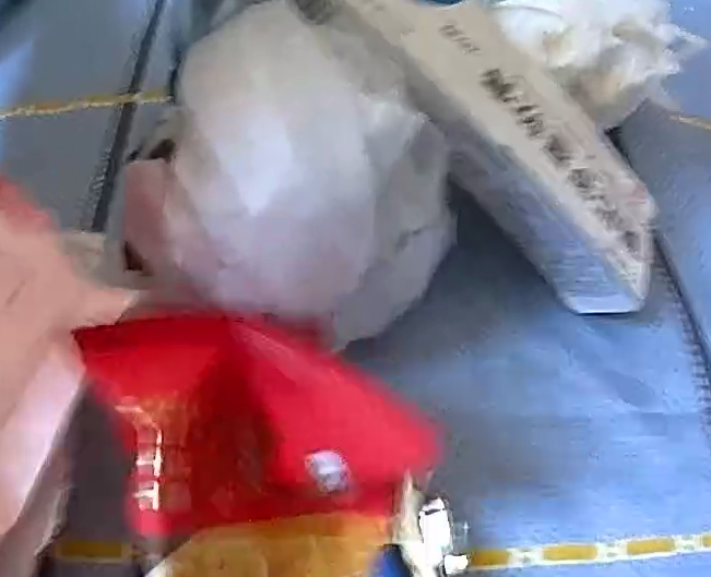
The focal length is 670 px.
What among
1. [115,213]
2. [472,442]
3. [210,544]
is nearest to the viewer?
[210,544]

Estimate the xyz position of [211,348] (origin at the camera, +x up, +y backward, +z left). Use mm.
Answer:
(-10, -109, 24)

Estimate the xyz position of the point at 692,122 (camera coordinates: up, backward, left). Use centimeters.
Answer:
(6.7, -22.8, -12.8)

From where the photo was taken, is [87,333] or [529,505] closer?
[87,333]

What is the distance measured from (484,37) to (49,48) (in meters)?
0.18

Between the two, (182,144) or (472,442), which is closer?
(182,144)

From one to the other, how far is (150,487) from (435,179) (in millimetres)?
81

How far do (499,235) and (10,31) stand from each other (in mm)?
226

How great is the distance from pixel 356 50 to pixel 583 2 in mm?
112

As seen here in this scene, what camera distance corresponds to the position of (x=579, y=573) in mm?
129

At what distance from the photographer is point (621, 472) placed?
0.14m

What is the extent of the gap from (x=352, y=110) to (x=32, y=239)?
68mm

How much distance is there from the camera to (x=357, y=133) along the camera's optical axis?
11.2 centimetres

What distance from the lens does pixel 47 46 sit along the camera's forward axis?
0.805ft

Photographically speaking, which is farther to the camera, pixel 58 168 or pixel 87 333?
pixel 58 168

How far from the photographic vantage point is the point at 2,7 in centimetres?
26.0

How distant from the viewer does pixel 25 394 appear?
107 millimetres

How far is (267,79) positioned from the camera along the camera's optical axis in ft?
0.37

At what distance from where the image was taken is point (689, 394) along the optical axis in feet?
0.52

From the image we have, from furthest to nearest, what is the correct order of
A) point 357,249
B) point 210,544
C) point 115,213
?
point 115,213
point 357,249
point 210,544

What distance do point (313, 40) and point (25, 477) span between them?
92 millimetres

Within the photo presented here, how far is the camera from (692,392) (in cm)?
15.8

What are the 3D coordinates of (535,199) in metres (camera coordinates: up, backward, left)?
(0.020, -0.144, -0.040)
